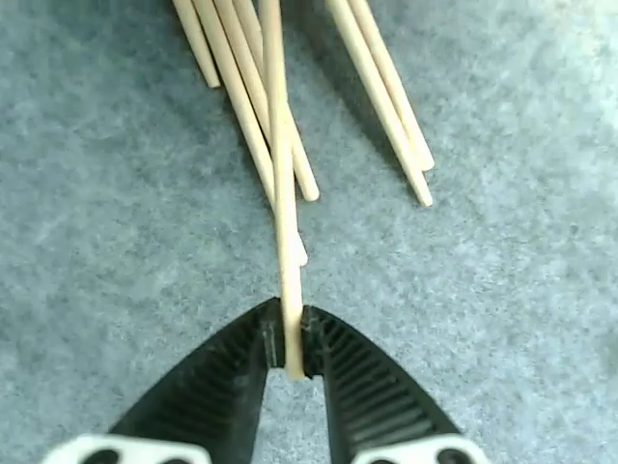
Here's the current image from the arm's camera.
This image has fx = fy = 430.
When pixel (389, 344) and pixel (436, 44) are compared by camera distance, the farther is pixel (389, 344).
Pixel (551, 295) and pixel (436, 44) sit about 4.3 inches from each other.
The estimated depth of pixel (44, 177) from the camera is 5.8 inches.
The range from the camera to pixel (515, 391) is 7.3 inches.
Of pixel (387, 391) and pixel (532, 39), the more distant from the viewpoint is pixel (532, 39).
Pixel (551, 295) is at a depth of 7.1 inches.
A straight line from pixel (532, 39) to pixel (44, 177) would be 6.9 inches long.
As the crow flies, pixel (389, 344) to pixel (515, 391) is 2.4 inches.
